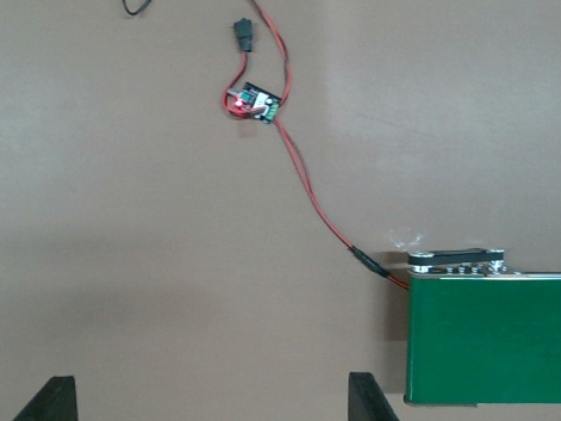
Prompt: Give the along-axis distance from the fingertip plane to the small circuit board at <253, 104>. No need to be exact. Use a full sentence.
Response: Looking down the gripper's axis, the fingertips are behind the small circuit board at <253, 104> by 42 centimeters.

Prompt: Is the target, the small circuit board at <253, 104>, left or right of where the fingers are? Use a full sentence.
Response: Measured against the claw, the small circuit board at <253, 104> lies right.

